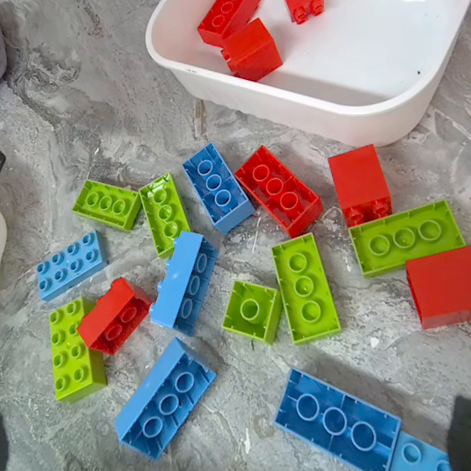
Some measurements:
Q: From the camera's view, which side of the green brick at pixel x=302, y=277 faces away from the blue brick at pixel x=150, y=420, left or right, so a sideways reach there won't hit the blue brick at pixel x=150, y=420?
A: Right
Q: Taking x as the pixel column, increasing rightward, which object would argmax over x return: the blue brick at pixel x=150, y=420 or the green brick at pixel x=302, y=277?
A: The green brick
